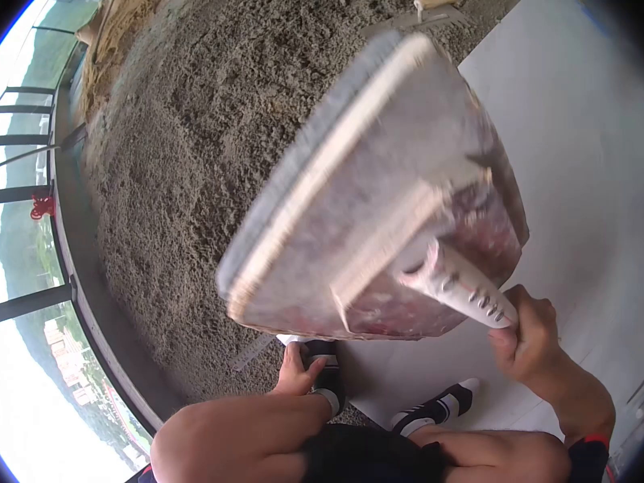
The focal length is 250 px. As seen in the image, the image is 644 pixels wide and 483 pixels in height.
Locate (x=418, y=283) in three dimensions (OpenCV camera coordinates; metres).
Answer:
(0.040, 0.017, 0.096)

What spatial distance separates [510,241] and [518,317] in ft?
0.265

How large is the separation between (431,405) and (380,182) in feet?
1.792

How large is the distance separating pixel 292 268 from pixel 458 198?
7.5cm

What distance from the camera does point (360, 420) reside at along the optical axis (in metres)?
0.510

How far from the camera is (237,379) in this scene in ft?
2.032

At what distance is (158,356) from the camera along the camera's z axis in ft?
2.359

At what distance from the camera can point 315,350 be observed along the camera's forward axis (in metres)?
0.487

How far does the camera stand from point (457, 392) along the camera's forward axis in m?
0.408

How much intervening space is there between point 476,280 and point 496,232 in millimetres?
31

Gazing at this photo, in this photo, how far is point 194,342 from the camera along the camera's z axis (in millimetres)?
649

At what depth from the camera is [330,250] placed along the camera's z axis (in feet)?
0.349

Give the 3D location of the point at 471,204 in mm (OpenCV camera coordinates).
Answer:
(63, -16, 91)

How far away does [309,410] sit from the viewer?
31.4cm

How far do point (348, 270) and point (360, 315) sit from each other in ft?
0.079

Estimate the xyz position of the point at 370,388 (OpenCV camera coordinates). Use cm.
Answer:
(11.4, 33.9, 49.2)

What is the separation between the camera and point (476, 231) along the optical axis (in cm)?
10.4
